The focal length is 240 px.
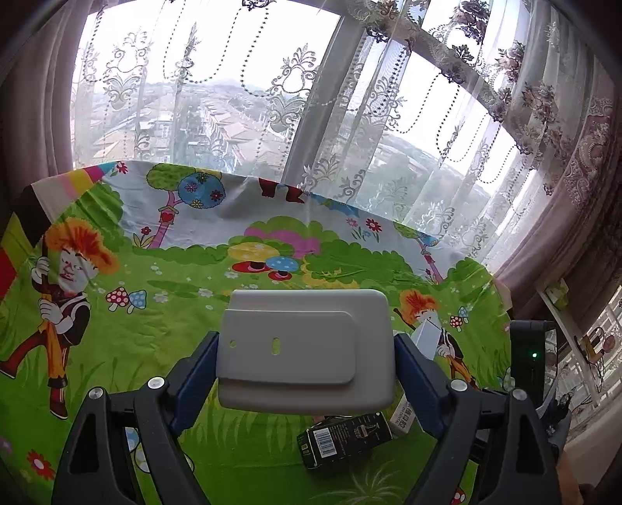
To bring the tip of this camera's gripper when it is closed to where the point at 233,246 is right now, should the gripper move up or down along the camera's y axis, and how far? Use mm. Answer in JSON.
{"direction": "up", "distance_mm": 72}

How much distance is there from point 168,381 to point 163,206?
409 millimetres

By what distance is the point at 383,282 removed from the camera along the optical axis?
0.449m

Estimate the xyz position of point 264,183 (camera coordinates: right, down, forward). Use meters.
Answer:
(-0.088, -0.179, 0.475)

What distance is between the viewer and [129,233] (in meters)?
0.315

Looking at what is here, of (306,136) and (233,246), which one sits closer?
(233,246)

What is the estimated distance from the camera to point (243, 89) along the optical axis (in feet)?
1.231

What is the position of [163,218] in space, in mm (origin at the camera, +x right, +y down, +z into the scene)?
(-256, -90, 370)

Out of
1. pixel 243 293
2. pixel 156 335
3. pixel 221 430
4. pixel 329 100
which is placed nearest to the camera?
pixel 243 293

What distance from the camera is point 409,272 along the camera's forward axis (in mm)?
499

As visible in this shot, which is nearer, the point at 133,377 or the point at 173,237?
the point at 133,377

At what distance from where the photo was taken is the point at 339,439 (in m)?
0.175

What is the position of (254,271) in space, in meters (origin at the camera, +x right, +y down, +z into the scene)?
(-0.080, 0.005, 0.367)

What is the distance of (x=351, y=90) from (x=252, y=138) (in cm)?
25.0

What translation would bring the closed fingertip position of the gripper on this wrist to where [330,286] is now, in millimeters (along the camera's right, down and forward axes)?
(40, -4, 265)

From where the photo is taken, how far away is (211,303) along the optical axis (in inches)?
11.55

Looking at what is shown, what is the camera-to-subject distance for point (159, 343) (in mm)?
224

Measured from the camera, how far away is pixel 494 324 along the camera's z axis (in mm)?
370

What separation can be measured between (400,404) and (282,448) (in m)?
0.150

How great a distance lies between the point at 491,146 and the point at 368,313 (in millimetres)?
778

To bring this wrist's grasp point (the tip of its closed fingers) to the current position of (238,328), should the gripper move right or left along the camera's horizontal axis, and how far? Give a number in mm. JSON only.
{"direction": "left", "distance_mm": 32}

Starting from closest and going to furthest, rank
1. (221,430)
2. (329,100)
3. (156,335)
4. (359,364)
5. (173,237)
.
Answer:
(359,364), (221,430), (156,335), (173,237), (329,100)

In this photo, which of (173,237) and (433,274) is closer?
(173,237)

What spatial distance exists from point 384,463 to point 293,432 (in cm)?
11.4

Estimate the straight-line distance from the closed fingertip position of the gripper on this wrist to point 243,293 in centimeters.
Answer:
4.0

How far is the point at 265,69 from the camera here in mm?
352

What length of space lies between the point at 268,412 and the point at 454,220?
76.7 centimetres
